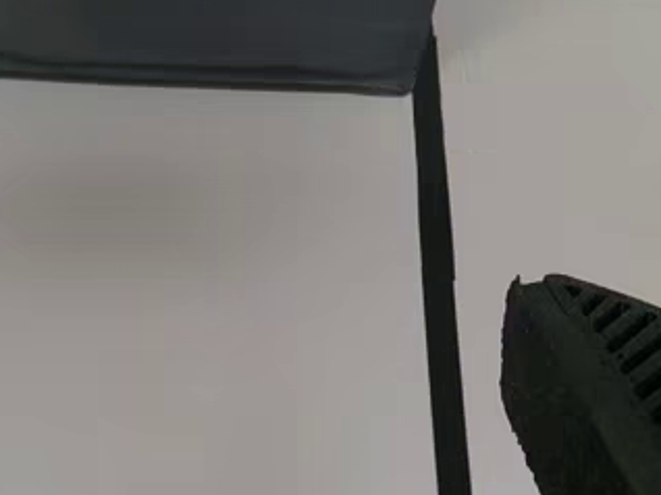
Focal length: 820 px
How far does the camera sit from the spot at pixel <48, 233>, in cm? roughly 46.3 cm
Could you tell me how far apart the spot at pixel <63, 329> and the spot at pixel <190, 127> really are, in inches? roughly 5.8 in
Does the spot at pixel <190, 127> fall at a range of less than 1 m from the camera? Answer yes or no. yes
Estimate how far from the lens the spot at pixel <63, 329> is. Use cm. roughly 44.1 cm
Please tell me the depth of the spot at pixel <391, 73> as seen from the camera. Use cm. roughly 51.1 cm
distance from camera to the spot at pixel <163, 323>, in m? roughly 0.448 m
